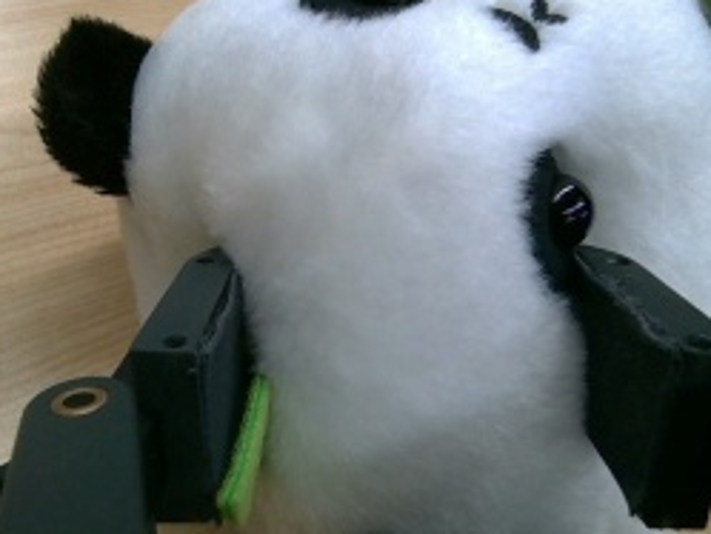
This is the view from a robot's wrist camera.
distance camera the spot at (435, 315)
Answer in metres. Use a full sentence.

The range from the camera to the spot at (435, 315) is 0.075 metres.

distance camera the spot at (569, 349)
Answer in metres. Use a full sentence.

The range from the camera to the spot at (569, 349) is 0.078 metres.

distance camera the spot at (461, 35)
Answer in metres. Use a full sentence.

The range from the camera to the spot at (461, 35) is 0.085 metres.

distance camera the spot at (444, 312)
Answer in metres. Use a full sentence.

The range from the camera to the spot at (444, 312) is 0.075 metres.

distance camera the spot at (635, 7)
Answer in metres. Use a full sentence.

The range from the camera to the spot at (635, 7) is 0.088 metres.

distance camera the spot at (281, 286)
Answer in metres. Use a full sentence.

The range from the camera to the spot at (281, 286) is 0.084 metres.

